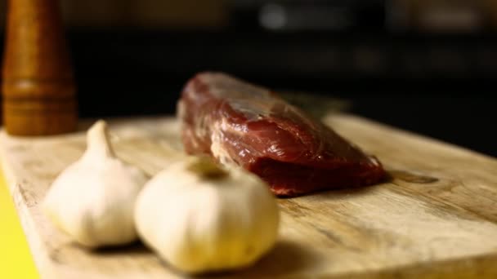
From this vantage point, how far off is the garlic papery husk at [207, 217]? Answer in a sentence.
The garlic papery husk at [207, 217] sits 41.8 cm from the camera.
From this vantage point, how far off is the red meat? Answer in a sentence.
The red meat sits 55.0 cm from the camera.
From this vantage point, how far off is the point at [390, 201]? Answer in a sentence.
The point at [390, 201] sits 54.3 cm from the camera.
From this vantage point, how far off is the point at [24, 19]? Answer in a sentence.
The point at [24, 19] sits 73.6 cm from the camera.
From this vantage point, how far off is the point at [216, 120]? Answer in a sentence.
The point at [216, 120] sits 59.7 cm from the camera.
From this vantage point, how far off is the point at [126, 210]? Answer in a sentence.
The point at [126, 210] sits 45.1 cm from the camera.
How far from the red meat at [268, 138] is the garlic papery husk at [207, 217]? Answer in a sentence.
As the crow flies, the garlic papery husk at [207, 217] to the red meat at [268, 138] is 13.9 cm.
